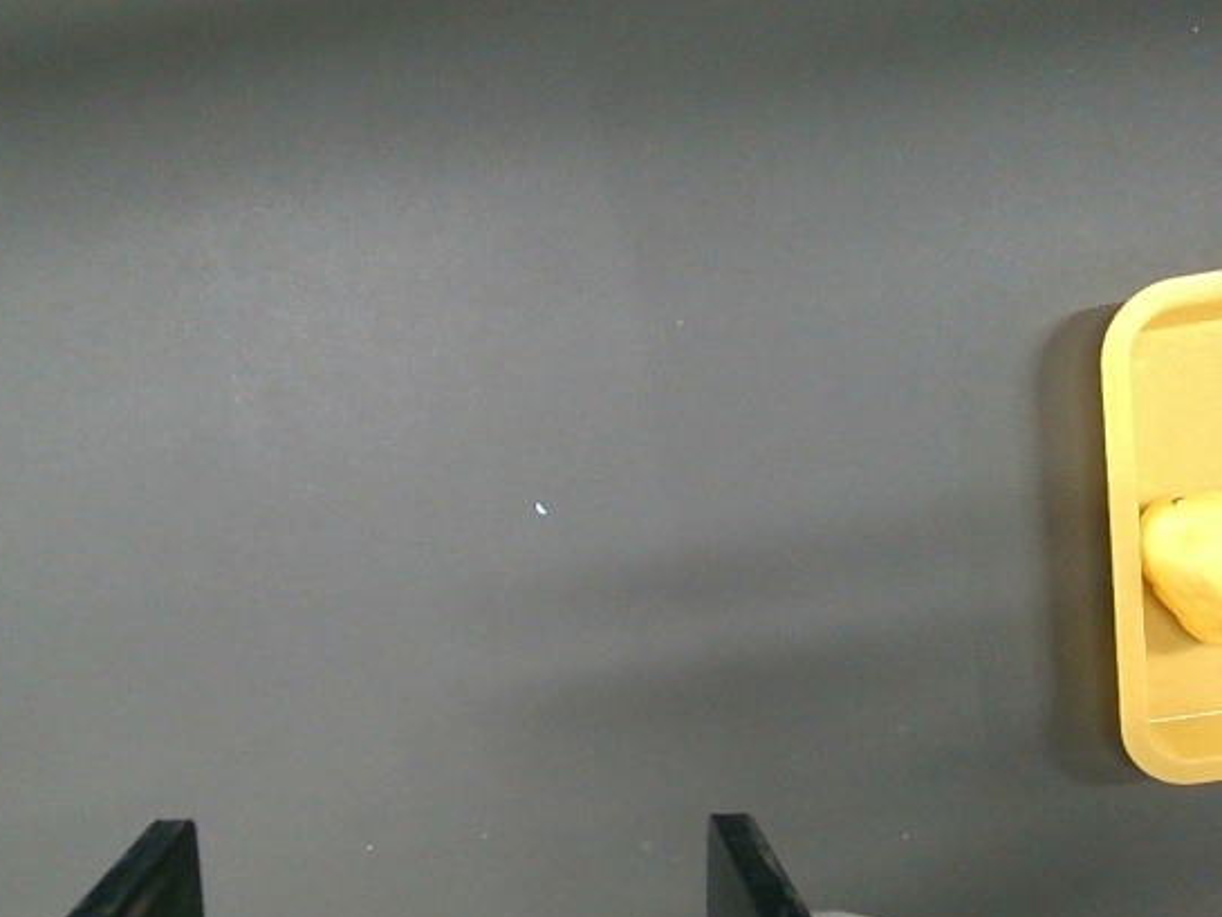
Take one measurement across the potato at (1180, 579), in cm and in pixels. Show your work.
Actual size ≈ 6.6 cm
Edges: (1180, 498), (1180, 624)
Apparent size = 624 − 498 = 126 px
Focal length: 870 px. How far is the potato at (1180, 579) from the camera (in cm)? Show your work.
Depth = focal length × actual size ÷ apparent size = 870 × 6.6 ÷ 126 = 45.6 cm
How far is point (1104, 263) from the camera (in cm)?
44.6
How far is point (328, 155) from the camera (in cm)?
44.3
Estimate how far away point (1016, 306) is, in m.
0.45
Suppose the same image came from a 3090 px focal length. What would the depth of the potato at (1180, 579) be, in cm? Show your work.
Depth = focal length × actual size ÷ apparent size = 3090 × 6.6 ÷ 126 = 161.9 cm
